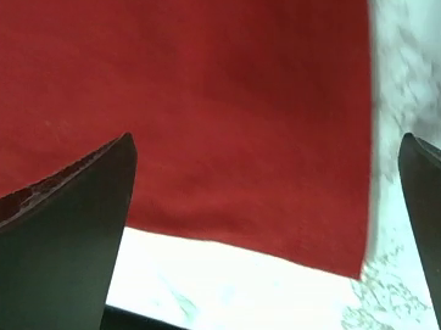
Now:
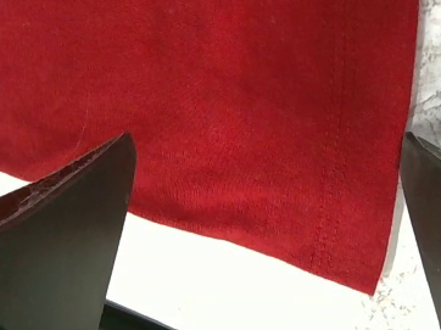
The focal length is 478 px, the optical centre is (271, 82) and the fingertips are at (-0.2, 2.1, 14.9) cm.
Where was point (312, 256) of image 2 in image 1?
[297, 248]
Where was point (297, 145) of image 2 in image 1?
[272, 147]
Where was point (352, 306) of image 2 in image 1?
[341, 289]
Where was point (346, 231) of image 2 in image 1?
[328, 223]
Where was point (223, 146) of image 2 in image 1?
[201, 154]
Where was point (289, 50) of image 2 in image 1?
[252, 60]
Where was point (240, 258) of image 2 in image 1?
[229, 257]
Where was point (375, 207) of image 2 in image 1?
[352, 198]
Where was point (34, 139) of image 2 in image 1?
[16, 162]
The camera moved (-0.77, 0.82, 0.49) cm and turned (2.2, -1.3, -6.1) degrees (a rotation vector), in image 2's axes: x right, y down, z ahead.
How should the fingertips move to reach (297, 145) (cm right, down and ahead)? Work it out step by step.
In image 1: (272, 147)
Lens distortion: small
Without the rotation = (272, 147) rotated by (-2.2, 1.3, 6.1) degrees = (275, 166)
Parallax in x = 275 - 297 = -22 px
Pixels from centre = 275 - 271 = 4 px
Depth = (focal length * move right - pixels from centre * move ahead) / parallax = (478 * (-0.77) - 4 * 0.49) / (-22) = (-368.06 - 1.96) / (-22) = -370.02 / (-22) = 16.8 cm
Right of the camera = (x - centre x) * depth / focal length = (297 - 271) * 16.8 / 478 = 0.9 cm
Down from the camera = (y - centre y) * depth / focal length = (145 - 82) * 16.8 / 478 = 2.2 cm
Offset = (right, down, depth) - fingertips = (0.9, 2.2, 16.8) - (-0.2, 2.1, 14.9) = (1.1, 0.1, 1.9) cm
Between the fingers? maybe
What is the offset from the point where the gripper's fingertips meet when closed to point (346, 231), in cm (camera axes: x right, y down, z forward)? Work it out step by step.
In image 1: (328, 223)
Lens distortion: small
Without the rotation = (328, 223) rotated by (-2.2, 1.3, 6.1) degrees = (323, 250)
Parallax in x = 323 - 346 = -23 px
Pixels from centre = 323 - 271 = 52 px
Depth = (focal length * move right - pixels from centre * move ahead) / parallax = (478 * (-0.77) - 52 * 0.49) / (-23) = (-368.06 - 25.48) / (-23) = -393.54 / (-23) = 17.1 cm
Right of the camera = (x - centre x) * depth / focal length = (346 - 271) * 17.1 / 478 = 2.7 cm
Down from the camera = (y - centre y) * depth / focal length = (231 - 82) * 17.1 / 478 = 5.3 cm
Offset = (right, down, depth) - fingertips = (2.7, 5.3, 17.1) - (-0.2, 2.1, 14.9) = (2.9, 3.2, 2.2) cm
Between the fingers? no
